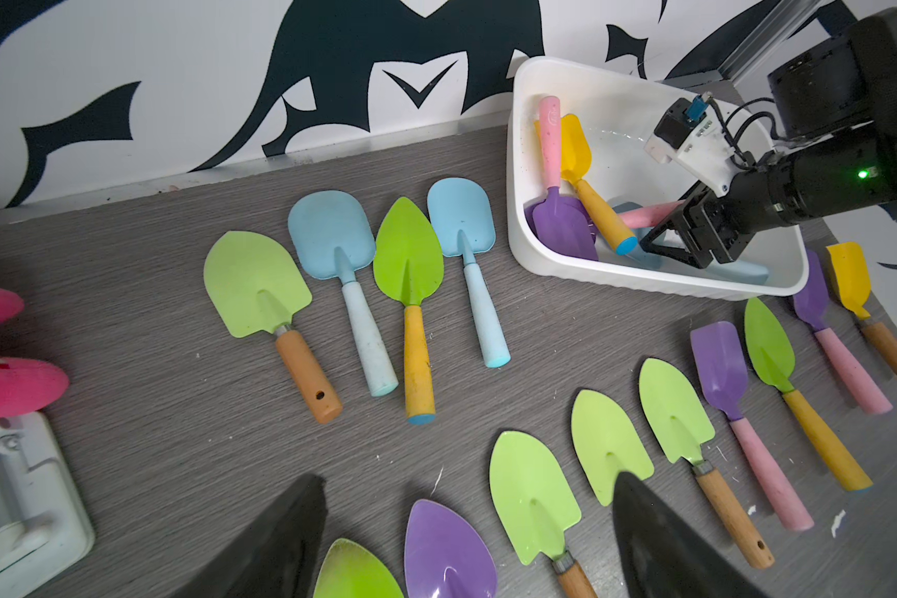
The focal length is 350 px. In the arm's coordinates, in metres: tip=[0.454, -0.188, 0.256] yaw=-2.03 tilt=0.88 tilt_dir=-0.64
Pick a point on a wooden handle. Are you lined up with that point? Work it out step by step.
Wooden handle: pixel (321, 397)
Going straight down, the gripper lands at: (407, 464)
Gap right in the image ≈ -0.074 m
Gap up in the image ≈ 0.049 m
Image right, in the arm's axes = (cos(yaw), sin(yaw)) = (cos(-2.03), sin(-2.03)) = (-0.443, -0.896)
Image up, in the arm's axes = (-sin(yaw), cos(yaw)) = (0.896, -0.443)
Move = gap right · image right + gap up · image up = -0.074 · (-0.443, -0.896) + 0.049 · (0.896, -0.443) = (0.077, 0.045) m
Goal = tip + move = (0.454, -0.188) + (0.077, 0.045) = (0.531, -0.143) m
Distance to move = √(0.077² + 0.045²) = 0.089 m
Lined up (within 0.02 m)? 0.089 ≥ 0.02, so no
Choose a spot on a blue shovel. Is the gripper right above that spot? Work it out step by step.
Blue shovel: pixel (328, 221)
Going straight down, the gripper lands at: (407, 464)
Gap right in the image ≈ -0.091 m
Gap up in the image ≈ 0.208 m
Image right, in the arm's axes = (cos(yaw), sin(yaw)) = (cos(-2.03), sin(-2.03)) = (-0.443, -0.896)
Image up, in the arm's axes = (-sin(yaw), cos(yaw)) = (0.896, -0.443)
Move = gap right · image right + gap up · image up = -0.091 · (-0.443, -0.896) + 0.208 · (0.896, -0.443) = (0.227, -0.011) m
Goal = tip + move = (0.454, -0.188) + (0.227, -0.011) = (0.681, -0.199) m
Distance to move = √(0.227² + (-0.011)²) = 0.227 m
Lined up (within 0.02 m)? 0.227 ≥ 0.02, so no
